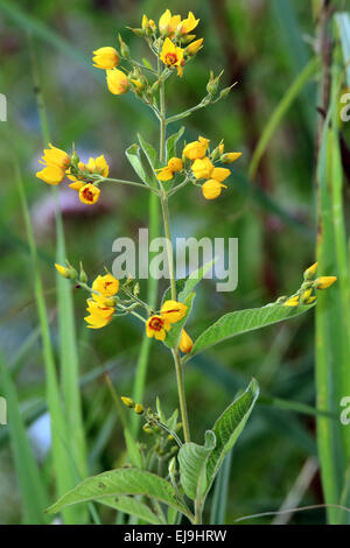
* **the yellow flower cluster @ (163, 48) length estimate:** 6.7 centimeters
* **estimated depth of the green stem @ (170, 260):** 60.0 centimeters
